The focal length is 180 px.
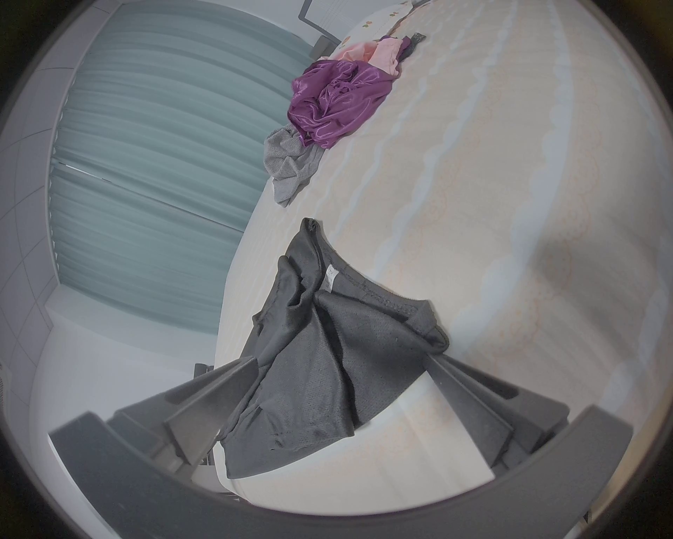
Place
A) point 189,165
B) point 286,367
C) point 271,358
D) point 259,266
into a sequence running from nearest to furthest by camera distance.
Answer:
1. point 286,367
2. point 271,358
3. point 259,266
4. point 189,165

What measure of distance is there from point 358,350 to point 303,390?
0.216 ft

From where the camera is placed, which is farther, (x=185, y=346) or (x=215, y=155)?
(x=185, y=346)

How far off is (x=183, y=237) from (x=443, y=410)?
2003mm

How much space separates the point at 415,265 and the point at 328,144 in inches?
11.05

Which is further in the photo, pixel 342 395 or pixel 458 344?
pixel 342 395

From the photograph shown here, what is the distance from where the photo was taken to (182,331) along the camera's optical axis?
1.90 meters

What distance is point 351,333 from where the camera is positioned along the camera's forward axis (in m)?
0.12

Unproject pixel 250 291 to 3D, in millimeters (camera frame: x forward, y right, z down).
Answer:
(448, -224, 55)

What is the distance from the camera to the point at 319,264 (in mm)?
185

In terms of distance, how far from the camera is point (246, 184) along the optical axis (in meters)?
1.35

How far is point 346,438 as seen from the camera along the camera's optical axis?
0.334ft

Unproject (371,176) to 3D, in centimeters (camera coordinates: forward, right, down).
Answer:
(16.9, 3.6, -9.5)

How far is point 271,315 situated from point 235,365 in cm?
17.3

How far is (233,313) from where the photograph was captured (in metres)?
0.60

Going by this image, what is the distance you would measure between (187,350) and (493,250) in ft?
9.15

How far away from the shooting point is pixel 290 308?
0.14 metres

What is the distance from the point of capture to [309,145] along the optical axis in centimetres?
31.1

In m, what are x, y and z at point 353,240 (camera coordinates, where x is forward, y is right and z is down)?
(0.164, 0.016, -0.027)

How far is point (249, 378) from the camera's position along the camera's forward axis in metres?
0.08

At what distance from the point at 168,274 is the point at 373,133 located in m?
2.21

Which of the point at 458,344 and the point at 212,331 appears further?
the point at 212,331

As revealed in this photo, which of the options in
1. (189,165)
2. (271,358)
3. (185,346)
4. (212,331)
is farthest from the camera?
(212,331)
